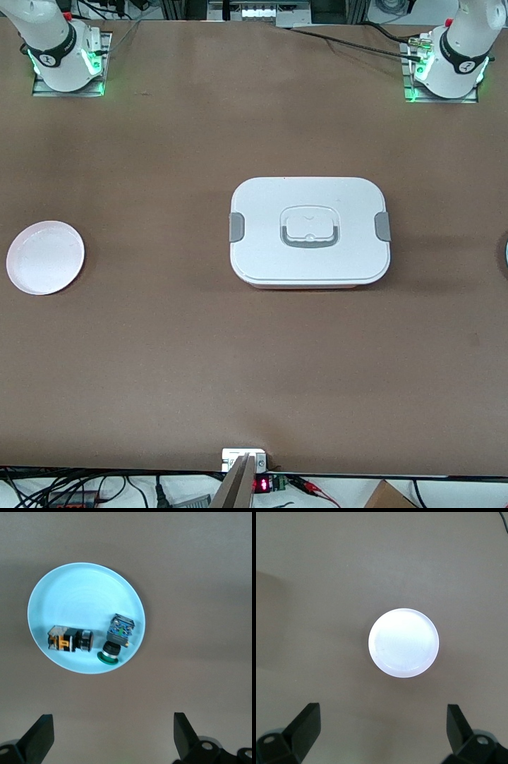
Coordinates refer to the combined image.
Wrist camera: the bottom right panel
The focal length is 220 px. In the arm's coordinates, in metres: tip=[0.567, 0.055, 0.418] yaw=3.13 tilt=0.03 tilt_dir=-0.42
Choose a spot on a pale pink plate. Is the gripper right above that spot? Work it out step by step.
Pale pink plate: at (404, 643)
Spot straight below the gripper: (398, 637)
Error right in the image: about 0.015 m
Error up in the image: about -0.017 m
Image right, in the arm's axes = (cos(yaw), sin(yaw)) = (cos(3.13), sin(3.13)) = (-1.000, 0.012)
Image up, in the arm's axes = (-sin(yaw), cos(yaw)) = (-0.012, -1.000)
Move = error right * image right + error up * image up = 0.015 * (-1.000, 0.012) + (-0.017) * (-0.012, -1.000) = (-0.015, 0.017) m
Target = tip + move = (0.567, 0.055) + (-0.015, 0.017) = (0.552, 0.072) m
Length of the move = sqrt((-0.015)^2 + 0.017^2) = 0.023 m
Lined up (within 0.02 m)? 0.023 >= 0.02, so no
